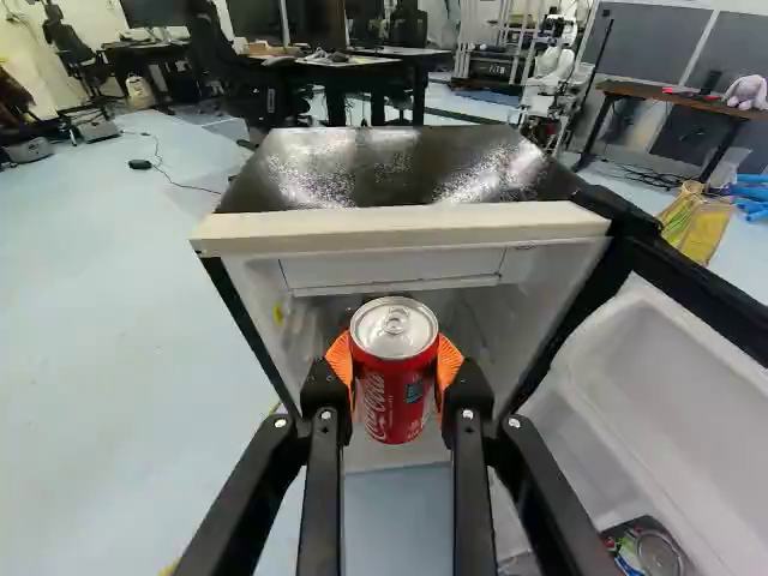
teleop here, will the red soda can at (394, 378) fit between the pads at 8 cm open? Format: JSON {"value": true}
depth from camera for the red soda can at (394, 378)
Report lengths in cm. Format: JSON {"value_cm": 14.6}
